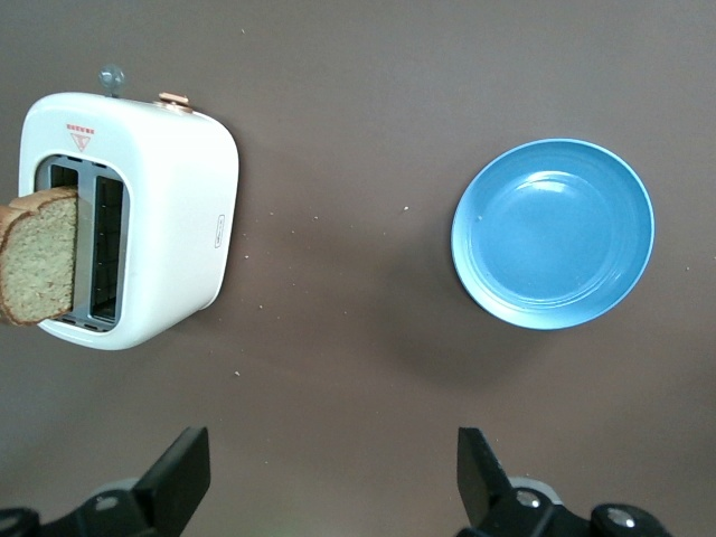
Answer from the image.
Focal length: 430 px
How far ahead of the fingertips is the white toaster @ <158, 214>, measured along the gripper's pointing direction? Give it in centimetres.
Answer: 20.6 centimetres along the approach axis.
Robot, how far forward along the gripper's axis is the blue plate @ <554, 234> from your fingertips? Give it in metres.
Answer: 0.304 metres along the approach axis.
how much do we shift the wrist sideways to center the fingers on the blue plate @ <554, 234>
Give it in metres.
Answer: About 0.214 metres right.
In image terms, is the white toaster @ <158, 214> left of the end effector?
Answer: Yes.
